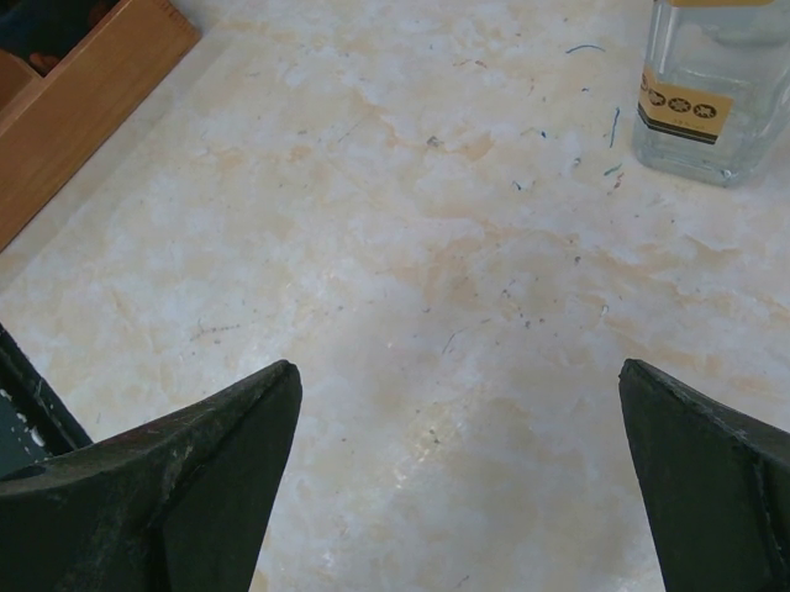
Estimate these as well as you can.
Input: Going by the picture, should the wooden tray at <32, 122> be shifted right or left to make it less off-centre?
Output: Right.
Input: Reading the photo right to left like a line of Arabic text, do you come to the wooden tray at <32, 122> after or before the photo's centre?
Output: After.
